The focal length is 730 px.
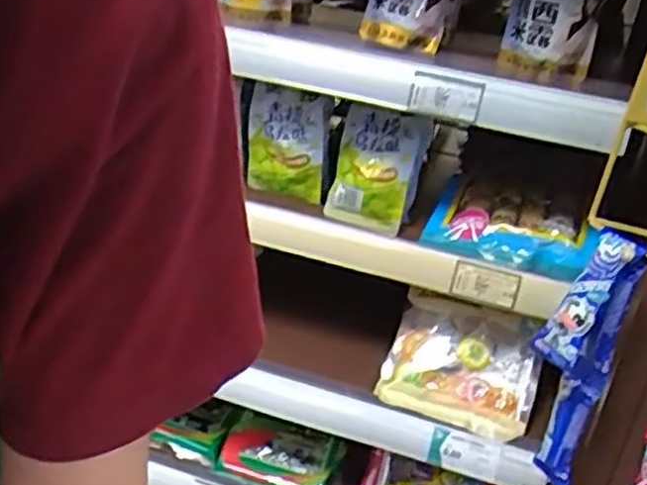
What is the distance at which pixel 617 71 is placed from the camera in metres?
0.797

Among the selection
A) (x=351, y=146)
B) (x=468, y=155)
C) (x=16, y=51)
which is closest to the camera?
(x=16, y=51)

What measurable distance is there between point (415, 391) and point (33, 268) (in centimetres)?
56.2

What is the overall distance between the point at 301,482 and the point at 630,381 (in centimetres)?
41.8

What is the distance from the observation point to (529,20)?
0.633 m

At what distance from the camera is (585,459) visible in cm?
71.4

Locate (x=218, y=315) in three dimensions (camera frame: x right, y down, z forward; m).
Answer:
(-0.049, 0.034, 0.339)

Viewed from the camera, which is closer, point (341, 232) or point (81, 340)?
point (81, 340)

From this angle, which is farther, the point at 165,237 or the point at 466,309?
the point at 466,309

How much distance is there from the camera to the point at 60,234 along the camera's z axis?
0.805 ft

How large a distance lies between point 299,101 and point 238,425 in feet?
1.365

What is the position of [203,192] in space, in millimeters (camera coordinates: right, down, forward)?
(-48, -20, 293)

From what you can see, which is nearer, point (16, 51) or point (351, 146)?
point (16, 51)

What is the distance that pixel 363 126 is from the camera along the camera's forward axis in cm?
72.9

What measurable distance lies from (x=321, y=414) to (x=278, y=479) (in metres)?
0.167

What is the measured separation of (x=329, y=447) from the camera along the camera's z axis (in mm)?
896

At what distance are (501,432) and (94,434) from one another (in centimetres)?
50.5

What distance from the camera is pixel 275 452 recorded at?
89.6 cm

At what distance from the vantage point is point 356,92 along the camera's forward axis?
67.2 centimetres

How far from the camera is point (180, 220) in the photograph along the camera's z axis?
28.8 cm

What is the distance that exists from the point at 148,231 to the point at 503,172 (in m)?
0.563

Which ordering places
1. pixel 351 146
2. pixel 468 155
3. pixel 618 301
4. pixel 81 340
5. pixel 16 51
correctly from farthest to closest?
pixel 468 155 → pixel 351 146 → pixel 618 301 → pixel 81 340 → pixel 16 51

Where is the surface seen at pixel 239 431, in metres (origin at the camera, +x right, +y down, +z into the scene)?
(-0.105, 0.236, 0.908)
